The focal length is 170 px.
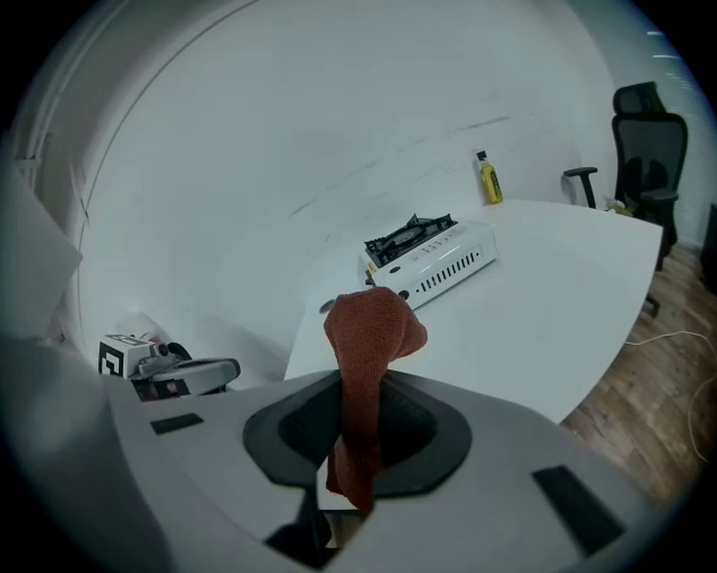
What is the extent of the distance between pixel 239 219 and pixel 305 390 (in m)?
0.67

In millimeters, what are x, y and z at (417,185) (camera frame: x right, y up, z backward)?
(206, 351, -527)

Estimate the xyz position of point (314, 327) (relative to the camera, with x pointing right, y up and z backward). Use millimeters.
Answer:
(-130, -122, -494)

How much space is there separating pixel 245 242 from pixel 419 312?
0.62 metres

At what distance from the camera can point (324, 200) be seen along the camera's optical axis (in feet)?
1.72

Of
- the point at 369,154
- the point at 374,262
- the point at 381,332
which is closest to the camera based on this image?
the point at 381,332

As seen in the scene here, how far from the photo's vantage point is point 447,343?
0.23m

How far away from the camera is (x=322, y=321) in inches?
19.50

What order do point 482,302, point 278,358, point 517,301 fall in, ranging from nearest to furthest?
point 517,301 < point 482,302 < point 278,358

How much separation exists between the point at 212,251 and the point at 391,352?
2.522 feet

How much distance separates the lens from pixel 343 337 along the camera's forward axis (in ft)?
0.32

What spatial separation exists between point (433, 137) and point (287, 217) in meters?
0.59

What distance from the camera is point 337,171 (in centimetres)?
49.0

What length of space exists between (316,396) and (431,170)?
692 millimetres

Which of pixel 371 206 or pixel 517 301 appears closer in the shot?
pixel 517 301

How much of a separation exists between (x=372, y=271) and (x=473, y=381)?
0.28 m

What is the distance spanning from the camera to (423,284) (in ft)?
0.96

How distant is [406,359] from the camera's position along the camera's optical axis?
24.6 cm

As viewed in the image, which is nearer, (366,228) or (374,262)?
(374,262)

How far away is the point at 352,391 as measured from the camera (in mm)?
85

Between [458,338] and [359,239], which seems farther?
[359,239]

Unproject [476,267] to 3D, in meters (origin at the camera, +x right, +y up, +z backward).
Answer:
(0.229, 0.037, -0.291)

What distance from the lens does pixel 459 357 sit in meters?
0.20
